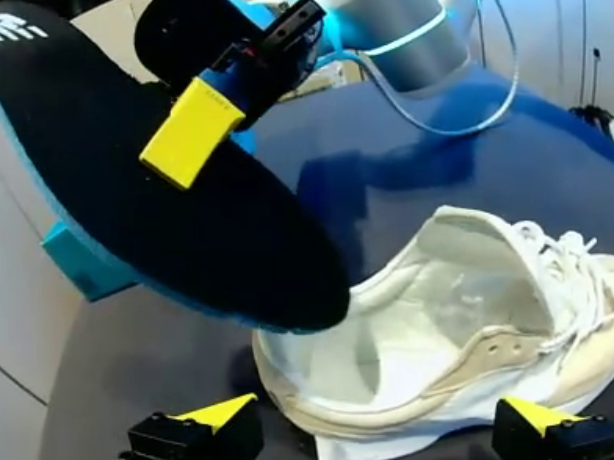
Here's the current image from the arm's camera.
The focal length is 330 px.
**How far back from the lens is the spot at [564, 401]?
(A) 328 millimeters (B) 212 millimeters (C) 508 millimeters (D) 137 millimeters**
(D)

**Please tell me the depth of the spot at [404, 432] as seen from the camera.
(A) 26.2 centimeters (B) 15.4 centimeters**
(B)

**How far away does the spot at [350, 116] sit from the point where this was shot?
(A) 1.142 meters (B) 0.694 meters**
(B)

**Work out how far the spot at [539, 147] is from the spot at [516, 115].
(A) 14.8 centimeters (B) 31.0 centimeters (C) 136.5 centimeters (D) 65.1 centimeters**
(A)

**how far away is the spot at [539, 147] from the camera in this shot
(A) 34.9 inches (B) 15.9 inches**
(B)

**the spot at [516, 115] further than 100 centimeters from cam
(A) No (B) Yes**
(A)

